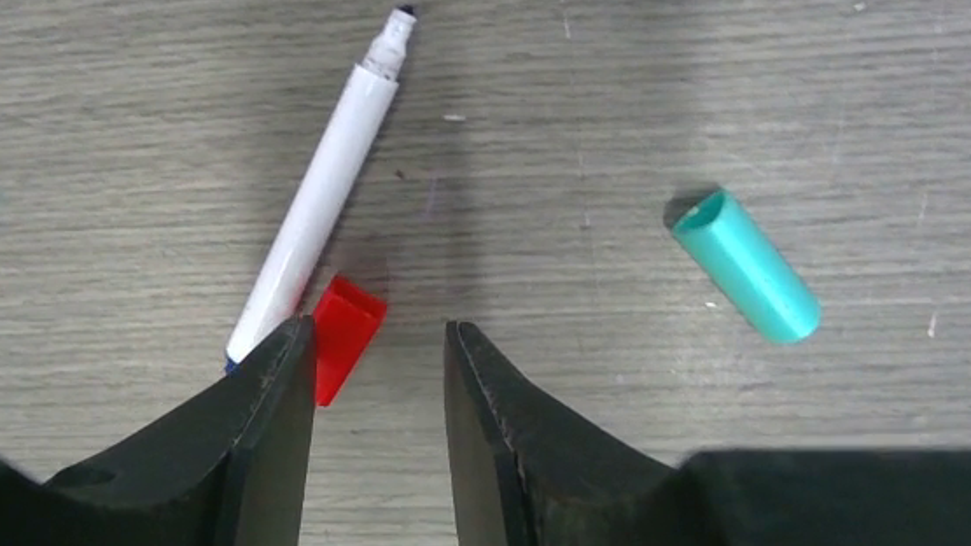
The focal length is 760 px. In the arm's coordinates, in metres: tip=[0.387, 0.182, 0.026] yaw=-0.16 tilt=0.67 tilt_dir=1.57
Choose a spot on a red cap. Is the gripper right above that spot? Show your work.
Red cap: pixel (352, 312)
Spot straight below the gripper: (380, 329)
Offset right in the image ≈ -0.006 m
Offset up in the image ≈ 0.004 m
Image right, in the arm's axes = (cos(yaw), sin(yaw)) = (cos(-0.16), sin(-0.16)) = (0.987, -0.159)
Image up, in the arm's axes = (-sin(yaw), cos(yaw)) = (0.159, 0.987)
Move = offset right × image right + offset up × image up = -0.006 × (0.987, -0.159) + 0.004 × (0.159, 0.987) = (-0.005, 0.005) m
Goal = tip + move = (0.387, 0.182) + (-0.005, 0.005) = (0.382, 0.187) m
Length of the move = √((-0.005)² + 0.005²) = 0.007 m
Lined up (within 0.02 m)? 0.007 < 0.02, so yes
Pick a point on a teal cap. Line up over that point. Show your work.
Teal cap: pixel (718, 233)
Spot straight below the gripper: (380, 329)
Offset right in the image ≈ 0.063 m
Offset up in the image ≈ 0.022 m
Image right, in the arm's axes = (cos(yaw), sin(yaw)) = (cos(-0.16), sin(-0.16)) = (0.987, -0.159)
Image up, in the arm's axes = (-sin(yaw), cos(yaw)) = (0.159, 0.987)
Move = offset right × image right + offset up × image up = 0.063 × (0.987, -0.159) + 0.022 × (0.159, 0.987) = (0.066, 0.012) m
Goal = tip + move = (0.387, 0.182) + (0.066, 0.012) = (0.453, 0.194) m
Length of the move = √(0.066² + 0.012²) = 0.067 m
Lined up before the move (within 0.02 m)? 0.067 ≥ 0.02, so no
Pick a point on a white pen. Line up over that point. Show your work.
White pen: pixel (366, 97)
Spot straight below the gripper: (380, 329)
Offset right in the image ≈ -0.003 m
Offset up in the image ≈ 0.047 m
Image right, in the arm's axes = (cos(yaw), sin(yaw)) = (cos(-0.16), sin(-0.16)) = (0.987, -0.159)
Image up, in the arm's axes = (-sin(yaw), cos(yaw)) = (0.159, 0.987)
Move = offset right × image right + offset up × image up = -0.003 × (0.987, -0.159) + 0.047 × (0.159, 0.987) = (0.005, 0.047) m
Goal = tip + move = (0.387, 0.182) + (0.005, 0.047) = (0.392, 0.229) m
Length of the move = √(0.005² + 0.047²) = 0.047 m
Lined up before the move (within 0.02 m)? 0.047 ≥ 0.02, so no
